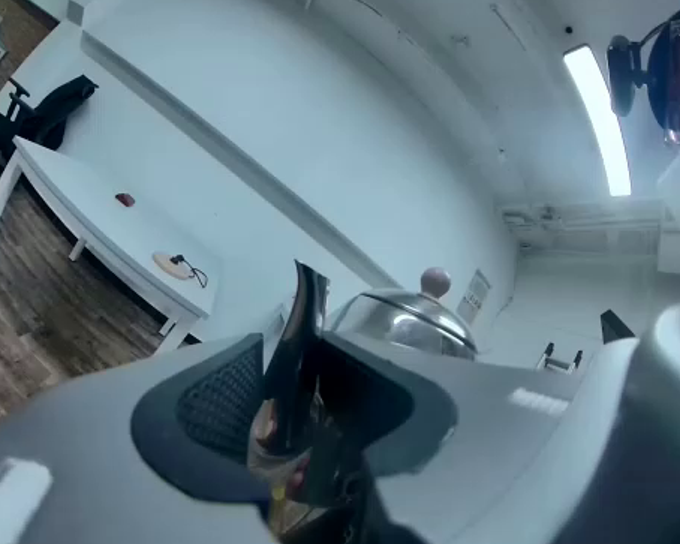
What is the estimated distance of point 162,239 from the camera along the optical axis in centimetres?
86.4

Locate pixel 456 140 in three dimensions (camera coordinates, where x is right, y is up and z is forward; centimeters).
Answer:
(128.9, 132.5, 206.9)

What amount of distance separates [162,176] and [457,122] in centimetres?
272.0

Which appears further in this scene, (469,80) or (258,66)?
(469,80)

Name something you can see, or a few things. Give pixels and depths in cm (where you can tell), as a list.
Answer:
- lid [406, 319]
- disc [171, 266]: 66.8 cm

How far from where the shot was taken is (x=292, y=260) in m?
1.762

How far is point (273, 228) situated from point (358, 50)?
1.882 metres

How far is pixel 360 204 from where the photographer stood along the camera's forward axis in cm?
174.9

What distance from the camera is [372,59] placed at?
5.197 ft

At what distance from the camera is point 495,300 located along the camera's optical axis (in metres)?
2.686

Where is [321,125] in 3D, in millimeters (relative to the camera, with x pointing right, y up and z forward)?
(-112, 1133, 1516)

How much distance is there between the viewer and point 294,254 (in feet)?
5.771

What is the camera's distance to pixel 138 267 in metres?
0.523

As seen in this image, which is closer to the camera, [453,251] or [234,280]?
[234,280]

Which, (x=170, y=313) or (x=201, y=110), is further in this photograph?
(x=170, y=313)

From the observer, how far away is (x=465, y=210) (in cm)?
224.3

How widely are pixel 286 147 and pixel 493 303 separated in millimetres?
2917

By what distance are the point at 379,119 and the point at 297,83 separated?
2.547 feet
